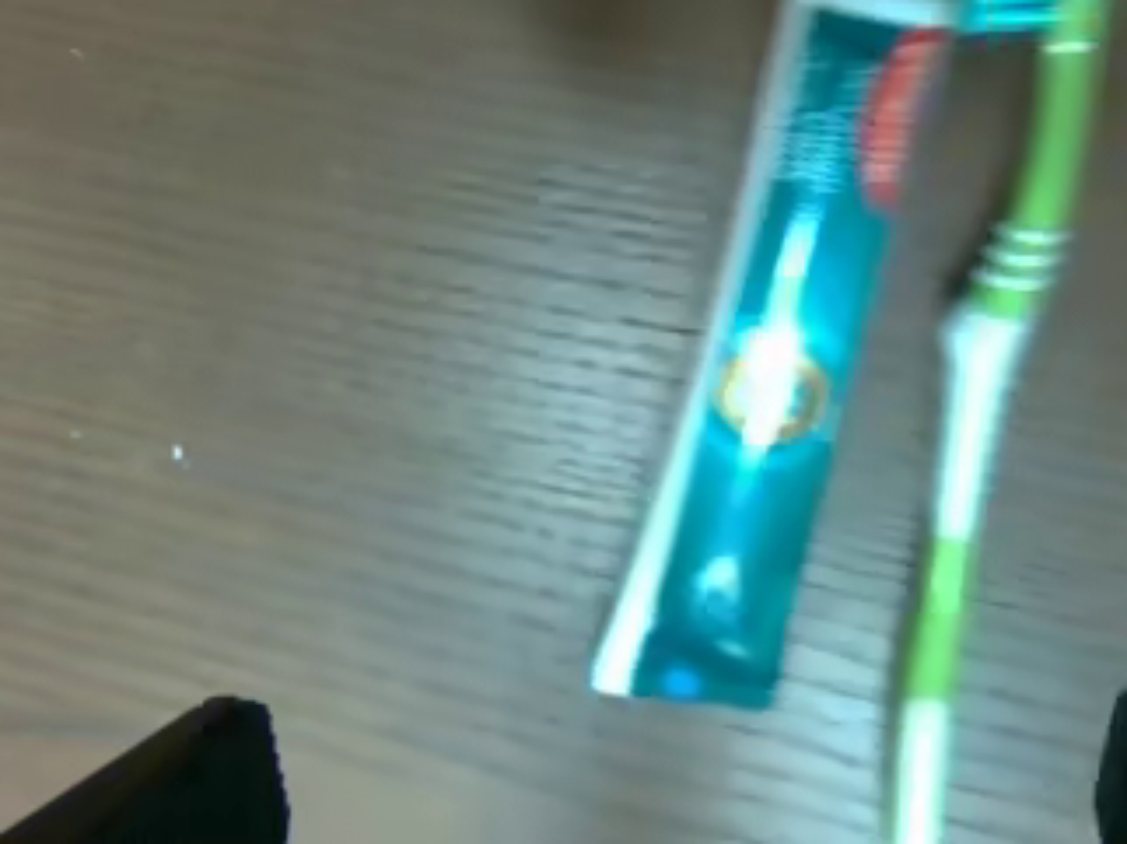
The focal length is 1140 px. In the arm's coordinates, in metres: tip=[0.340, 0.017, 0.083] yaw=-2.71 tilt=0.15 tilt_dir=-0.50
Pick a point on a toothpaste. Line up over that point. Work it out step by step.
Toothpaste: pixel (792, 313)
Spot straight below the gripper: (701, 398)
Offset right in the image ≈ 0.013 m
Offset up in the image ≈ 0.016 m
Image right, in the arm's axes = (cos(yaw), sin(yaw)) = (cos(-2.71), sin(-2.71)) = (-0.908, -0.418)
Image up, in the arm's axes = (-sin(yaw), cos(yaw)) = (0.418, -0.908)
Move = offset right × image right + offset up × image up = 0.013 × (-0.908, -0.418) + 0.016 × (0.418, -0.908) = (-0.005, -0.020) m
Target = tip + move = (0.340, 0.017) + (-0.005, -0.020) = (0.335, -0.003) m
Length of the move = √((-0.005)² + (-0.020)²) = 0.021 m
Lined up before moving (within 0.02 m)? 0.021 ≥ 0.02, so no
